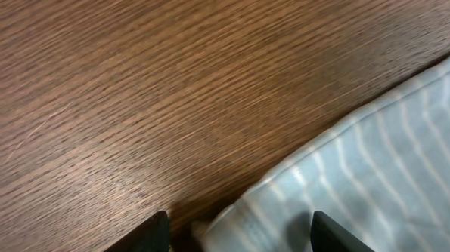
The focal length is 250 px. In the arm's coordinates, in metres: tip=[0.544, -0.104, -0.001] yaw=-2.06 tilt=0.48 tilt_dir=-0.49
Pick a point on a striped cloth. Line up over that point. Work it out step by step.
Striped cloth: pixel (387, 172)
Going straight down, the gripper lands at: (240, 218)
Error right in the image ≈ 0.062 m
Error up in the image ≈ 0.019 m
Image right, in the arm's axes = (cos(yaw), sin(yaw)) = (cos(-2.06), sin(-2.06)) = (-0.470, -0.883)
Image up, in the arm's axes = (-sin(yaw), cos(yaw)) = (0.883, -0.470)
Move = error right · image right + error up · image up = 0.062 · (-0.470, -0.883) + 0.019 · (0.883, -0.470) = (-0.012, -0.064) m
New position = tip + move = (0.544, -0.104) + (-0.012, -0.064) = (0.532, -0.168) m
Length of the move = √((-0.012)² + (-0.064)²) = 0.065 m
Lined up to begin with (within 0.02 m)? 0.065 ≥ 0.02, so no
